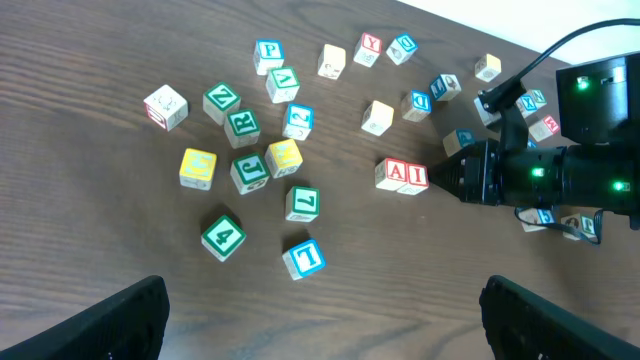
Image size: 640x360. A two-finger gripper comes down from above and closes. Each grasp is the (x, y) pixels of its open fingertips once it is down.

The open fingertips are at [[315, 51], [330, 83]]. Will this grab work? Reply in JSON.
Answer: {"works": true}

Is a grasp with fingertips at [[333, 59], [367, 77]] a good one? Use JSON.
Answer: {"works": false, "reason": "finger_hits_object"}

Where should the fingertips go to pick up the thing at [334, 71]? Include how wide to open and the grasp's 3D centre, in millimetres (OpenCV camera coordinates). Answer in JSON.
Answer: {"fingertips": [[310, 61], [345, 71]], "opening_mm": 52, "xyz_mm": [8, -160, 454]}

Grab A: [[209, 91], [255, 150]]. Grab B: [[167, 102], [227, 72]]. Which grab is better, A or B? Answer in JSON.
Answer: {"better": "A", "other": "misses"}

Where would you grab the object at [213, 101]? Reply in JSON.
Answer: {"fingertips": [[210, 126], [245, 107]]}

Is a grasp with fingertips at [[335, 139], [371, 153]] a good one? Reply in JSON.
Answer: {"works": false, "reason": "misses"}

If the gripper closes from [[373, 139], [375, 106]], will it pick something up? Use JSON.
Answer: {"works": true}

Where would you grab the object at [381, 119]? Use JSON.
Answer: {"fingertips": [[356, 114], [390, 128]]}

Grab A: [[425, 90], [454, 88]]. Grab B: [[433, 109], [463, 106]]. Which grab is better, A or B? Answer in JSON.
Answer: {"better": "A", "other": "misses"}

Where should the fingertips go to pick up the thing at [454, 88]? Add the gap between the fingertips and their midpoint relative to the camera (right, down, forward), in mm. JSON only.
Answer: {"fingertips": [[424, 76], [457, 105]], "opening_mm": 69, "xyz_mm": [189, -143, 516]}

